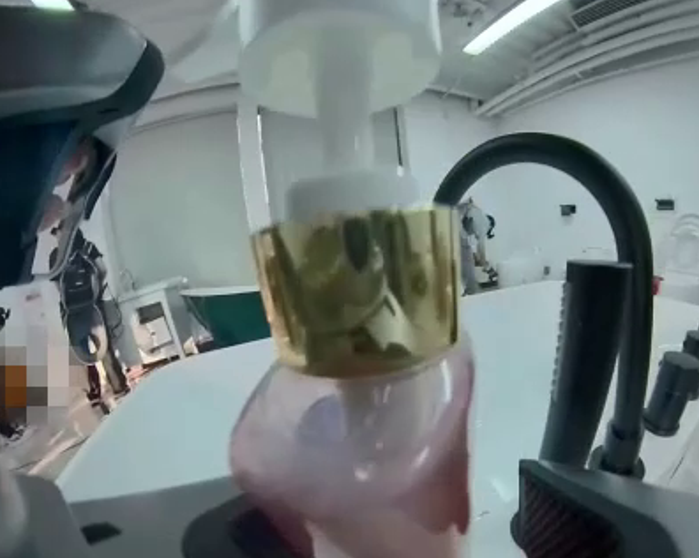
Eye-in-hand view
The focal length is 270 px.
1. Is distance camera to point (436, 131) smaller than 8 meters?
Yes.
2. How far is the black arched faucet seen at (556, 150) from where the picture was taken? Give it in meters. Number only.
0.14
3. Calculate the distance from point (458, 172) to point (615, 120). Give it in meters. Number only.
3.62
